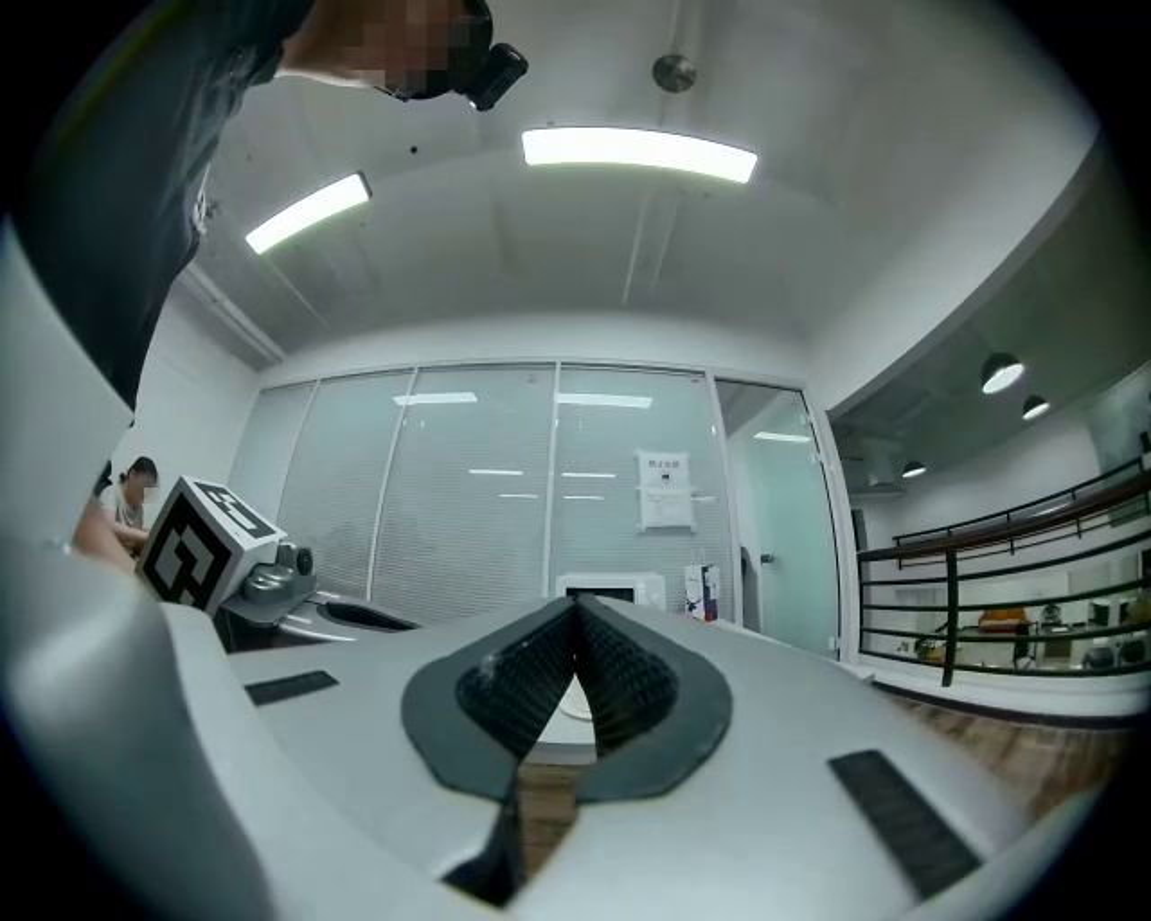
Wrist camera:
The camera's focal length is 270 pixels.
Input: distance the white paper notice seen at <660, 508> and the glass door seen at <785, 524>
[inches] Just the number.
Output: 52.0
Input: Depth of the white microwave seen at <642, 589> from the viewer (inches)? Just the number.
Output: 38.1
